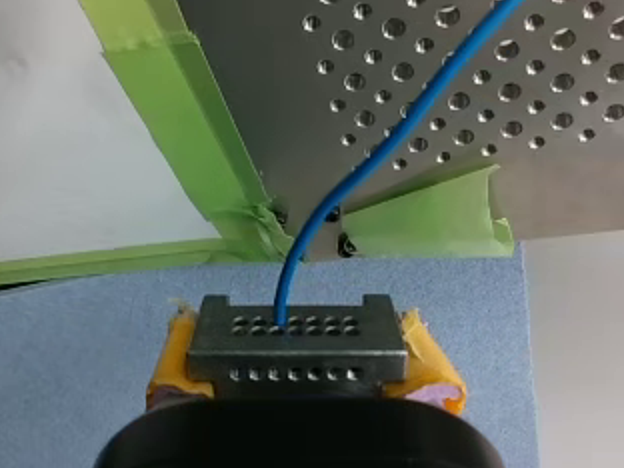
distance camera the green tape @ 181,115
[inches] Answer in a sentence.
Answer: The range from the camera to the green tape @ 181,115 is 11.0 inches.
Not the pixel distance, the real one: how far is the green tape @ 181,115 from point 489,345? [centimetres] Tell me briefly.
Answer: Straight-line distance, the green tape @ 181,115 to point 489,345: 28.3 centimetres.
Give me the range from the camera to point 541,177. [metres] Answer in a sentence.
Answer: Along the camera's viewing axis, point 541,177 is 0.290 metres out.
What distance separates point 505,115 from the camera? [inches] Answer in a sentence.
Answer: Looking through the camera, point 505,115 is about 10.4 inches away.
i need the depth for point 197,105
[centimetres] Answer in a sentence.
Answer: Point 197,105 sits 27.5 centimetres from the camera.
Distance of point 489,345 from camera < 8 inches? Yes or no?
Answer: No.
